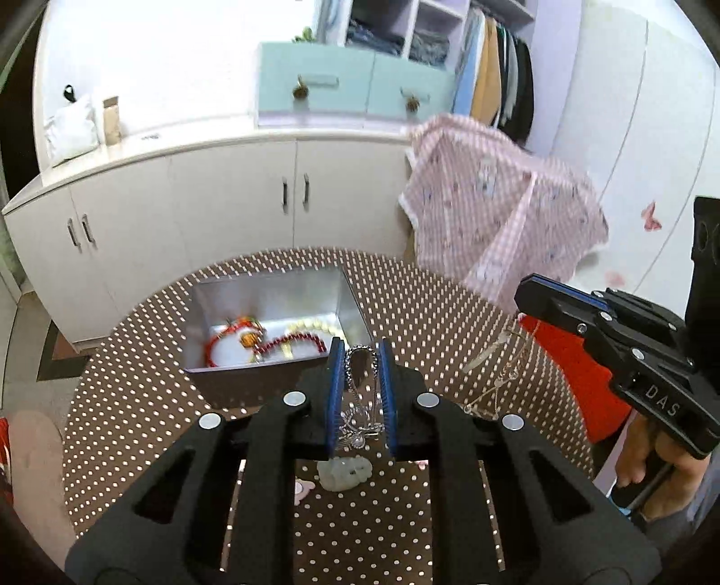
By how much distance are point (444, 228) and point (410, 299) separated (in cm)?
62.8

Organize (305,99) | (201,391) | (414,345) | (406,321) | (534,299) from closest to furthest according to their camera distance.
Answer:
(534,299), (201,391), (414,345), (406,321), (305,99)

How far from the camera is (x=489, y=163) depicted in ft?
2.253

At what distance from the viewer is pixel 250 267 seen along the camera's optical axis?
0.336 metres

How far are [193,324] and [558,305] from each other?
245 millimetres

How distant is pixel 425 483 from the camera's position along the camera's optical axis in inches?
6.86

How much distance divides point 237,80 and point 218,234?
657mm

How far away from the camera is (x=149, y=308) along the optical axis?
252mm

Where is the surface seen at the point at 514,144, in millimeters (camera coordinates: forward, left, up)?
(932, -626, 551)

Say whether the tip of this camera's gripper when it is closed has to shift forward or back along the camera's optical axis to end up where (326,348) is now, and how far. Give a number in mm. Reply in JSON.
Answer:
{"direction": "forward", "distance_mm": 125}

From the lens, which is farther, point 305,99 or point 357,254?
point 305,99

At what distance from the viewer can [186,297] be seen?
27.9 cm

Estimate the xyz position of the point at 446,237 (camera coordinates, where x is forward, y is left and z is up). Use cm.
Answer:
(88.6, -27.6, 13.2)

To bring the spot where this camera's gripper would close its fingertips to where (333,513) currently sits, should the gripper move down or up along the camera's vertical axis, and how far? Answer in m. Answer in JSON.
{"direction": "down", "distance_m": 0.136}

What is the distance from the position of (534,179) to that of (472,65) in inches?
22.89

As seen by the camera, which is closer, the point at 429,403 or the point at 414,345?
the point at 429,403

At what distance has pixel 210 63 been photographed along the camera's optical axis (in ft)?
2.364

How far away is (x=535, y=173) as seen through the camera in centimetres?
58.3

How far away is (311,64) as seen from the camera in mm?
641

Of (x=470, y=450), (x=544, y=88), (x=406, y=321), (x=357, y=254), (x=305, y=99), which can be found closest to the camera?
(x=470, y=450)

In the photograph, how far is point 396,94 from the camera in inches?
32.02

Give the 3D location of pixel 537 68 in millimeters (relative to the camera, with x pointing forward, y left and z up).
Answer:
(822, -814, 974)

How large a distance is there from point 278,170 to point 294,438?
0.800 m

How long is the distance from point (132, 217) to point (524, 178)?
42.92 inches

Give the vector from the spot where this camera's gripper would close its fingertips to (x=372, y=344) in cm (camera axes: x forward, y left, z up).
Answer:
(6.8, -0.8, -1.3)

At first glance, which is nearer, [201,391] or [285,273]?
[201,391]

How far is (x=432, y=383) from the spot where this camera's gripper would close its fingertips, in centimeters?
15.2
